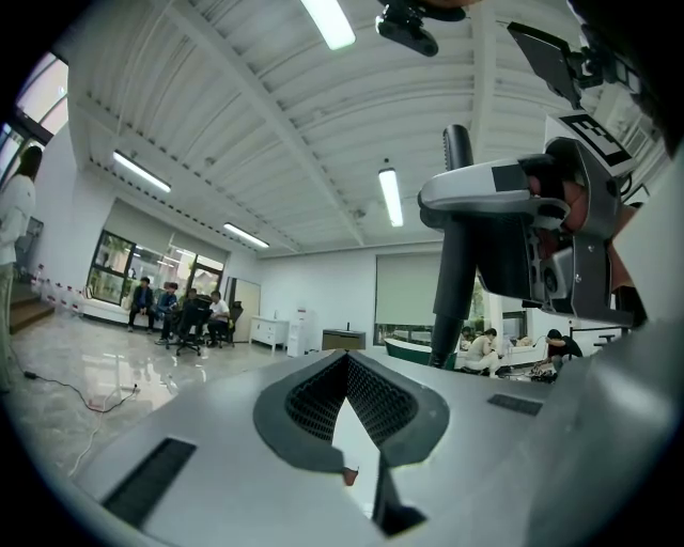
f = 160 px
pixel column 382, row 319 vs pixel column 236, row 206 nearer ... pixel column 236, row 206
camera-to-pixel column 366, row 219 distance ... 3.03 m
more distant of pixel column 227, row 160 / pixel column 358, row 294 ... pixel column 358, row 294
